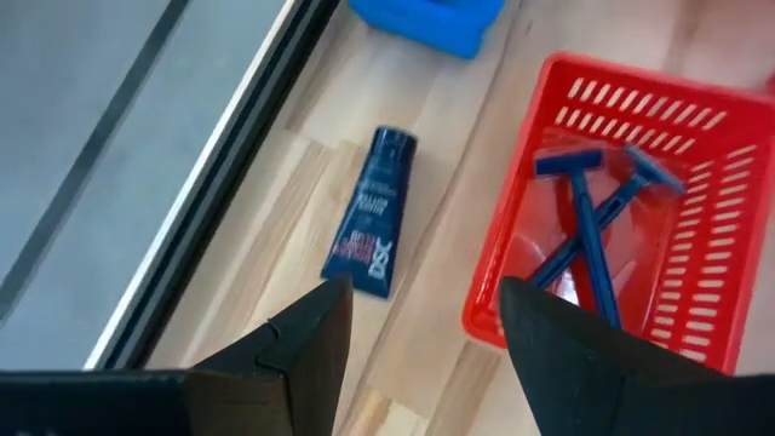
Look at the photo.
side offset from the jaws to the navy tube at pixel (372, 214): Left 2.2 cm.
the navy tube at pixel (372, 214) ahead of fingertips along the gripper's axis: 13.2 cm.
